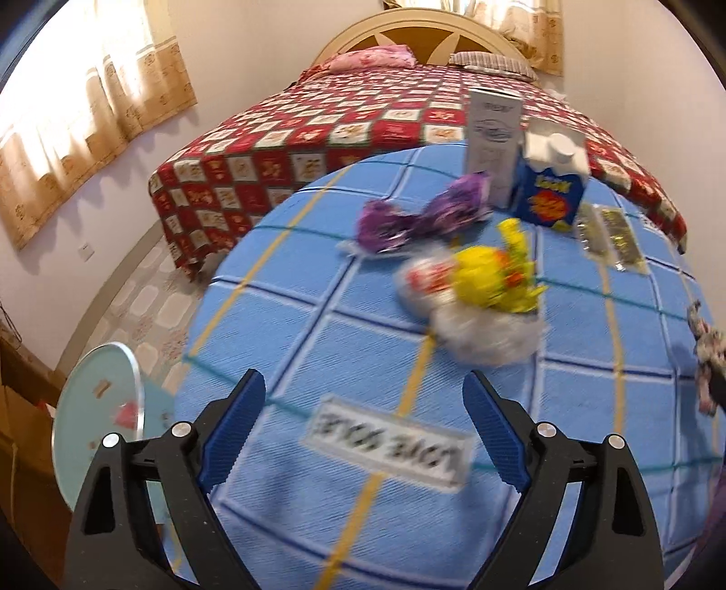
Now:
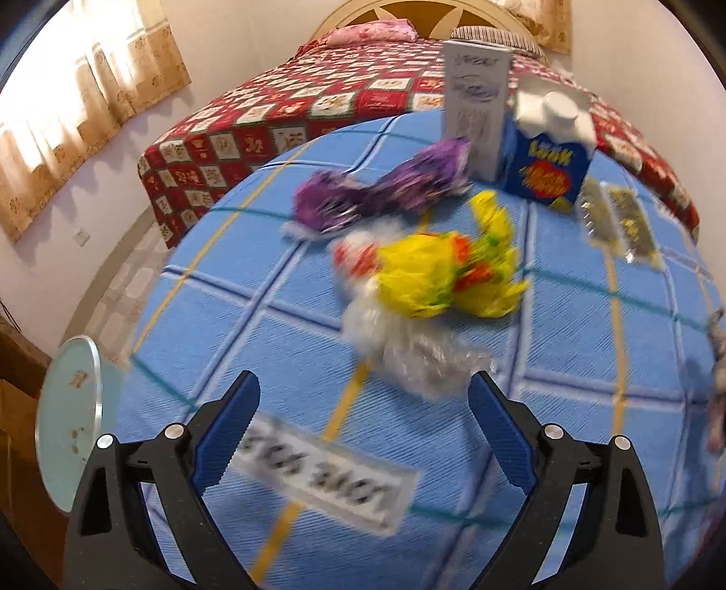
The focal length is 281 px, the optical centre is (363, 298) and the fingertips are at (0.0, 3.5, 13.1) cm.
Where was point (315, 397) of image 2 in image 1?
[386, 383]
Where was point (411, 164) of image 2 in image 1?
[447, 196]
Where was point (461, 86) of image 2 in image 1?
[481, 128]
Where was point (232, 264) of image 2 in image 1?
[291, 275]
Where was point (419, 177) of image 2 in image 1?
[455, 207]
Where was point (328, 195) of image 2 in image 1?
[385, 221]
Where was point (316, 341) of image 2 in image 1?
[382, 338]
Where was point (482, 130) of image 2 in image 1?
[498, 165]
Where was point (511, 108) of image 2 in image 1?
[521, 146]
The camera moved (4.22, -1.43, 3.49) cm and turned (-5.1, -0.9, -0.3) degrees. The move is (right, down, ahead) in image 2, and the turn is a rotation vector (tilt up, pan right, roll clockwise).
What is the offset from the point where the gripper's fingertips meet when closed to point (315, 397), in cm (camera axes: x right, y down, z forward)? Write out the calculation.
In image 1: (386, 383)
Lens distortion: small
Without the rotation = (386, 383) rotated by (5.1, 0.9, 0.3) degrees = (390, 357)
Disparity in x = 390 - 315 = 75 px
Pixels from centre = 390 - 363 = 27 px
Depth = (focal length × move right - pixels from centre × move ahead) / disparity = (281 × 4.22 - 27 × 3.49) / 75 = (1185.82 - 94.23) / 75 = 1091.59 / 75 = 14.6 cm
Right of the camera ≈ -2.6 cm
Down from the camera ≈ 5.5 cm
From the fingertips = (right, down, depth) - fingertips = (-2.6, 5.5, 14.6) - (0.0, 3.5, 13.1) = (-2.6, 2.0, 1.5) cm
Between the fingers? no
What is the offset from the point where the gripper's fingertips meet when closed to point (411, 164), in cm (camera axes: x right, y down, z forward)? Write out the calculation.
In image 1: (447, 196)
Lens distortion: too large to triangulate
Estimated depth ≈ 18.3 cm
Right of the camera ≈ 3.5 cm
Down from the camera ≈ -9.6 cm
From the fingertips = (right, down, depth) - fingertips = (3.5, -9.6, 18.3) - (0.0, 3.5, 13.1) = (3.5, -13.1, 5.2) cm
Between the fingers? no
